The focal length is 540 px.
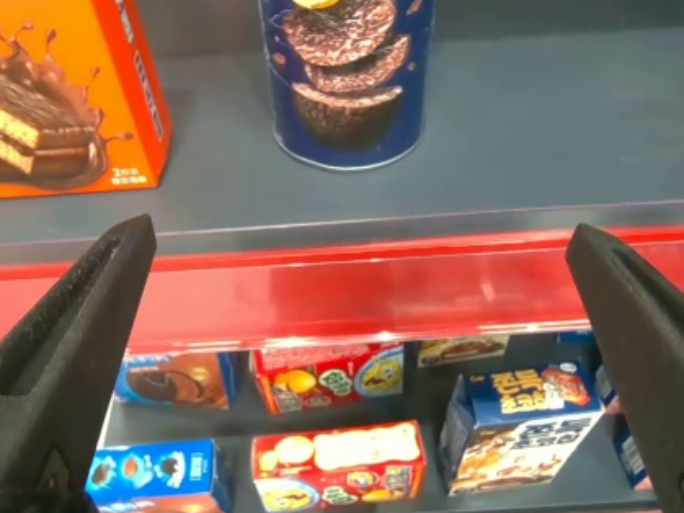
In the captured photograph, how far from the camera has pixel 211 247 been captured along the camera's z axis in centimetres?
21.0

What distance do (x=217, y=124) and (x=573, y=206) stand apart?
16.1 cm

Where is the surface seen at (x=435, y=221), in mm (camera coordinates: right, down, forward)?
(36, -14, 212)

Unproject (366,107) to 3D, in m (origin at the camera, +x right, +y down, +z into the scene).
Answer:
(0.009, -0.058, 0.208)

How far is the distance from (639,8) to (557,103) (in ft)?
0.356

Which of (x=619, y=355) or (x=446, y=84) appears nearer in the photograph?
(x=619, y=355)

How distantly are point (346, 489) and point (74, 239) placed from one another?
356 millimetres

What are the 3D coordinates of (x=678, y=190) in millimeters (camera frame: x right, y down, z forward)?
(135, -27, 221)

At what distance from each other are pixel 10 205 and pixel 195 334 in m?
0.098

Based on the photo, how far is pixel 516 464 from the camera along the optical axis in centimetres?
46.8

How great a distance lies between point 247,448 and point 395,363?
0.173 m

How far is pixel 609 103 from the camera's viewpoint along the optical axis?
0.257 m

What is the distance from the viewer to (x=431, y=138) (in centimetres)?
24.3

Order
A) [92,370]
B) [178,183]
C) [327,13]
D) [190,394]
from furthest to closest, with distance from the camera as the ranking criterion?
1. [190,394]
2. [178,183]
3. [327,13]
4. [92,370]

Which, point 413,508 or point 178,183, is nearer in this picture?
point 178,183

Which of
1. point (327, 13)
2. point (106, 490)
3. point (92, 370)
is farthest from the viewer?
point (106, 490)

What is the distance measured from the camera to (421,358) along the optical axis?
0.554 metres

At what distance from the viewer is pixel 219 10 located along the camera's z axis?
1.047 ft

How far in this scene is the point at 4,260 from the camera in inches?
8.11

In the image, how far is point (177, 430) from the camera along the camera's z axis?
54.0cm

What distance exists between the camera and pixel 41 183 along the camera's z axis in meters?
0.218

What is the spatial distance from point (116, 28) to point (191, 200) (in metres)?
0.069
